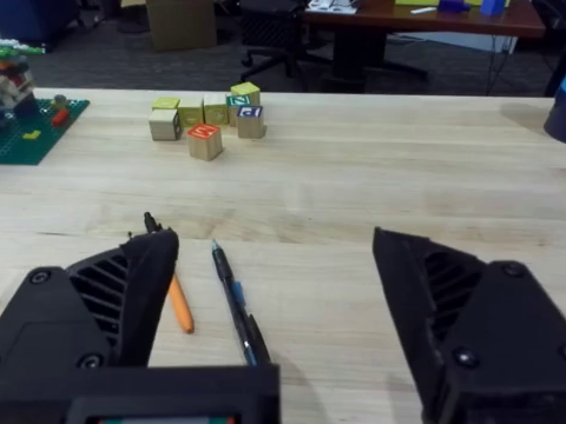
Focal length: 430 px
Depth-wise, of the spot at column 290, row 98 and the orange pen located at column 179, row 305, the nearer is the orange pen located at column 179, row 305.
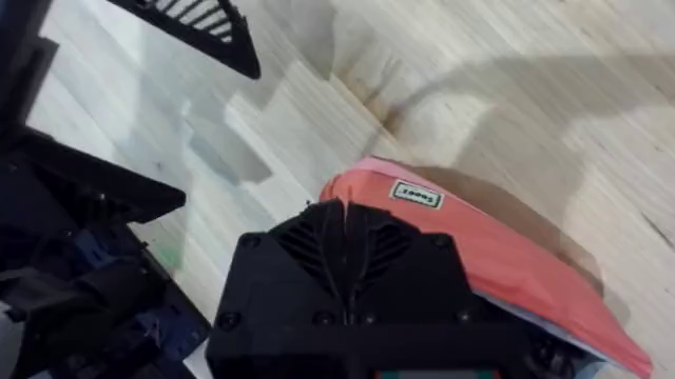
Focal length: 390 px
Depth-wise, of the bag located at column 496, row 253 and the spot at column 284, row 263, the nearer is the spot at column 284, row 263.
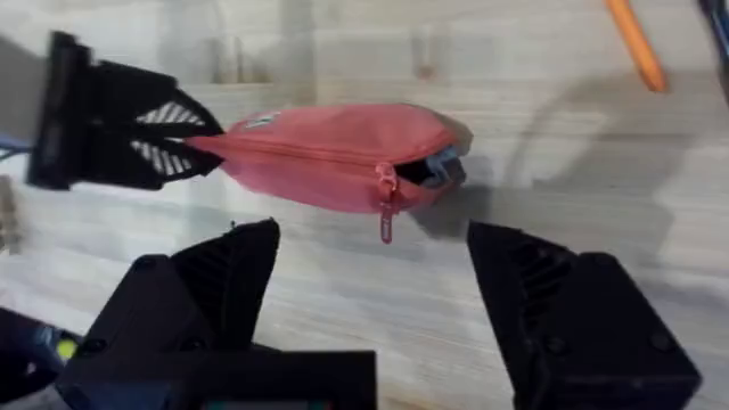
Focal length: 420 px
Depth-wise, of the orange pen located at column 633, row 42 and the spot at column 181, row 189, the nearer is the orange pen located at column 633, row 42.
